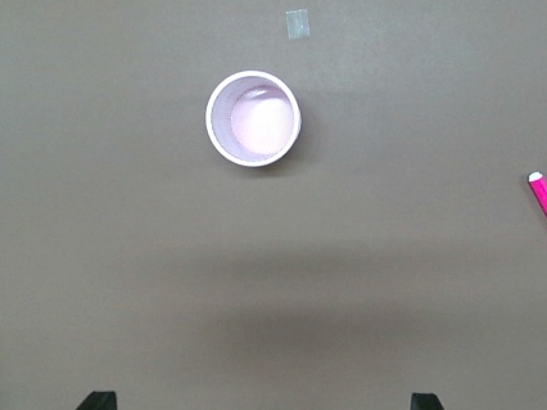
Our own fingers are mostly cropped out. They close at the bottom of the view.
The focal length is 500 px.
- Point the gripper at the pink cup near (x=252, y=118): going by the camera picture, up or down?
- Up, in its own frame.
- How far does the TCP still need to travel forward to reach the level of the pink cup near (x=252, y=118)?
- 41.5 centimetres forward.
- How far laterally do the gripper fingers have to travel to be aligned with the pink cup near (x=252, y=118)?
- Best guess: 4.1 centimetres to the left.
